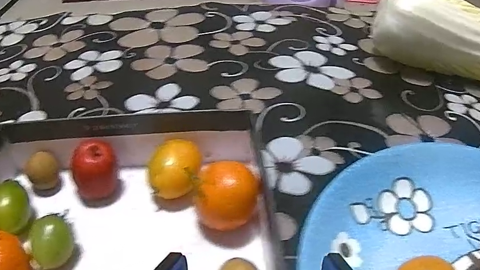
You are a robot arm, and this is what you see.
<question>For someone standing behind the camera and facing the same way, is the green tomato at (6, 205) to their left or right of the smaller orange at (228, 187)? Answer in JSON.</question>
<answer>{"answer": "left"}</answer>
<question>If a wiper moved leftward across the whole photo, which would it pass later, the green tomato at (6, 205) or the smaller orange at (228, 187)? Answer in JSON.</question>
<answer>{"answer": "the green tomato"}</answer>
